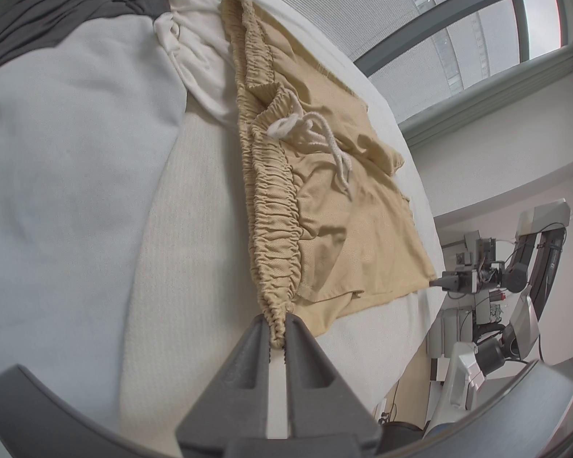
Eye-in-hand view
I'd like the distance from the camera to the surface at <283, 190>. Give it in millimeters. 114 mm
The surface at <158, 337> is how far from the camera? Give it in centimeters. 7.5 cm
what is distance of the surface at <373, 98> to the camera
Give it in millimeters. 754 mm
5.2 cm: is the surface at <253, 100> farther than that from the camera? yes
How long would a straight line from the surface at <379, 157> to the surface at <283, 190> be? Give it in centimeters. 23.9 cm
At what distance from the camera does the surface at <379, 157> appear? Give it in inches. 10.8 in
